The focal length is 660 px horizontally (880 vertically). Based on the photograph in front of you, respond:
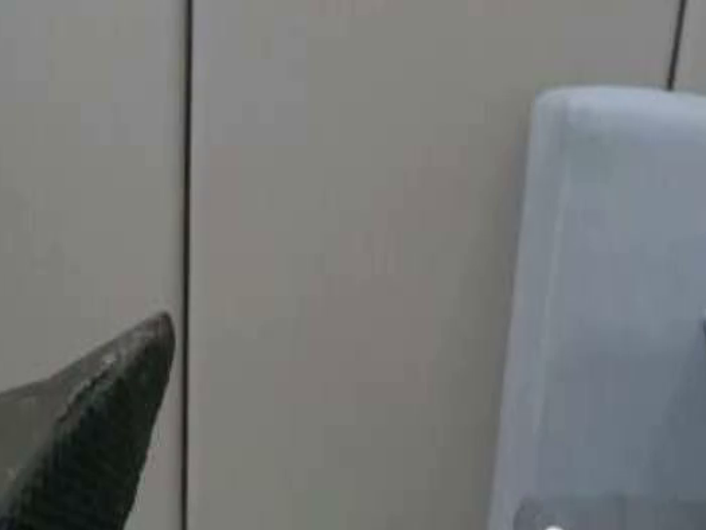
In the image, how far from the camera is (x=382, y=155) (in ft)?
2.700

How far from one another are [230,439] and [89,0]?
0.445 metres

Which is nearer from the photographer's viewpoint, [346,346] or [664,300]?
[664,300]

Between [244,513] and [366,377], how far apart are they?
0.237 metres

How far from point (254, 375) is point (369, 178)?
0.254 meters

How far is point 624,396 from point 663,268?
10.6 cm

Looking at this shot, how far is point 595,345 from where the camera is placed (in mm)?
655

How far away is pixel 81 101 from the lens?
816 millimetres

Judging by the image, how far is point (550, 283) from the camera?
2.176 feet

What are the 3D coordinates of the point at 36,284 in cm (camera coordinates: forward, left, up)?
(86.3, 40.0, -2.1)

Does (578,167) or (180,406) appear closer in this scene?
(578,167)

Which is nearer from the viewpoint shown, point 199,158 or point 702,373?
point 702,373

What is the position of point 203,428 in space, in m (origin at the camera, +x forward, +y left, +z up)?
(0.909, 0.204, -0.170)

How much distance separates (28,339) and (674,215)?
78.8cm

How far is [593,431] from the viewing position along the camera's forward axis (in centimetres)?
66.2

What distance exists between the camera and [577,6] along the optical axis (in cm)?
77.6

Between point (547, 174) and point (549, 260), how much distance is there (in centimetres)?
7.7

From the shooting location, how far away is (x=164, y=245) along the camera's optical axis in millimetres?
853

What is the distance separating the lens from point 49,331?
2.875 feet

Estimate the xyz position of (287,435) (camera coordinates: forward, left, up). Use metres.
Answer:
(0.909, 0.091, -0.178)

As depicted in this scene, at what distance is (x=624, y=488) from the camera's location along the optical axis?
662 millimetres
